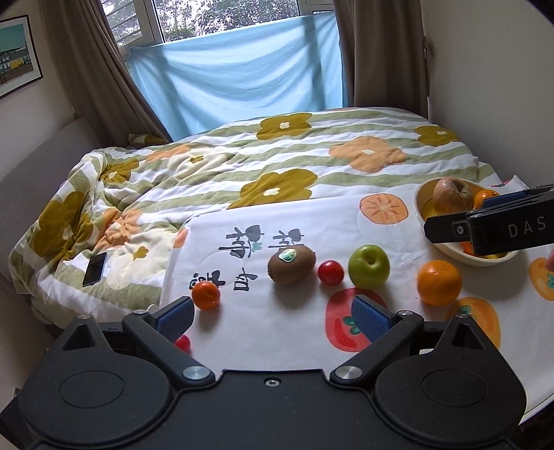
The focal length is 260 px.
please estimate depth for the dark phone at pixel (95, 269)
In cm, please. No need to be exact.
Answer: 68 centimeters from the camera.
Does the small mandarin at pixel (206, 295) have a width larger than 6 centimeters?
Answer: no
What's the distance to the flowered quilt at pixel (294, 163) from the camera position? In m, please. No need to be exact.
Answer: It's 0.87 meters away.
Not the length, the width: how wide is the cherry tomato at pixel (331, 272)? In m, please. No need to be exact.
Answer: Approximately 0.03 meters.
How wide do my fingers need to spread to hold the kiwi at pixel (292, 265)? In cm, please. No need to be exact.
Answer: About 6 centimeters, judging by the image.
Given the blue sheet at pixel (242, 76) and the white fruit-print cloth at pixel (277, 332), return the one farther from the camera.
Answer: The blue sheet is deeper.
